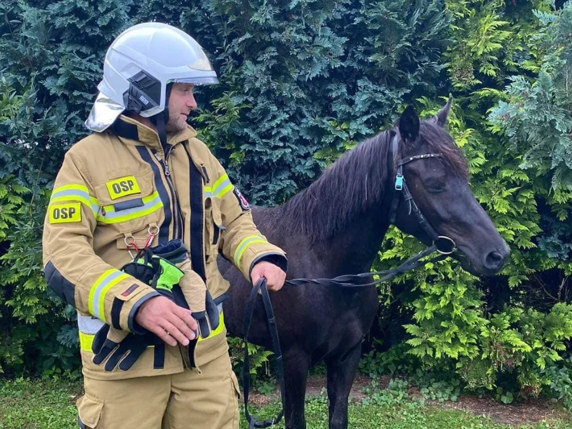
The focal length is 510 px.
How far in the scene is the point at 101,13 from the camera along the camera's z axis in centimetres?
403

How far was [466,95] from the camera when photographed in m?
4.44

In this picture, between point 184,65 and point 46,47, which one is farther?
point 46,47

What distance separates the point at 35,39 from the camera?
3.93m

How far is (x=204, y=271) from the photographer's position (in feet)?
6.33

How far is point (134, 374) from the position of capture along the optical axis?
1.72m

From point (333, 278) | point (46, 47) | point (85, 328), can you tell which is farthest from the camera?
point (46, 47)

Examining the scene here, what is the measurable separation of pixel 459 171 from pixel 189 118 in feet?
8.56

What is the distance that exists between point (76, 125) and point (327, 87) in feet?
7.01

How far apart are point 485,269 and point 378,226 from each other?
22.6 inches

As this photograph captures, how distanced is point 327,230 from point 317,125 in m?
1.71

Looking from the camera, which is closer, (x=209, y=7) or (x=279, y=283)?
(x=279, y=283)

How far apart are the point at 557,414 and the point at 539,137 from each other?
6.97 ft

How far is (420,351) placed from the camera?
13.8 feet

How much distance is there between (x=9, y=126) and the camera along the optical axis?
3944 mm

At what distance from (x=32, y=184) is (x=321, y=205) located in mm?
2561

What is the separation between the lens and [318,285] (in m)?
2.79

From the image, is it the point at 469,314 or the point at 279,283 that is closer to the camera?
the point at 279,283

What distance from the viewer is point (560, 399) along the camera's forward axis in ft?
13.4

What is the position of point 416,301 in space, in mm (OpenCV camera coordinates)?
(1079, 717, 4252)

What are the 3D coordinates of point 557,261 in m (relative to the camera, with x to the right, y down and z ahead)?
(2.20, 0.38, 4.22)

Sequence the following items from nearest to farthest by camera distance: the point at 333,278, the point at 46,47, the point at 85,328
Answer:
the point at 85,328
the point at 333,278
the point at 46,47

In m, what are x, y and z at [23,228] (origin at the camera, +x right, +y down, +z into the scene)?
(-2.09, 0.11, 3.96)
